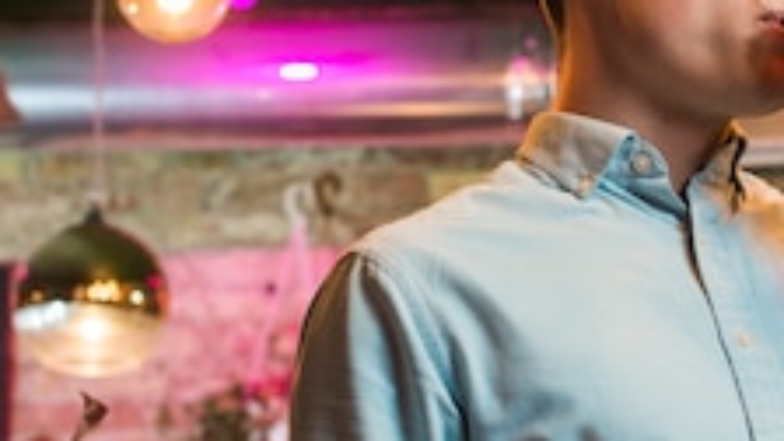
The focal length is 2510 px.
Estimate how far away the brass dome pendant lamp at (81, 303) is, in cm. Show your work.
Endpoints: (93, 205), (92, 381)
True span ≈ 33.9 cm
Span in the image = √((93 − 92)² + (381 − 205)²) = 176 px
Distance = focal length × true span ÷ span in the image = 2510 × 33.9 ÷ 176 = 483.5 cm
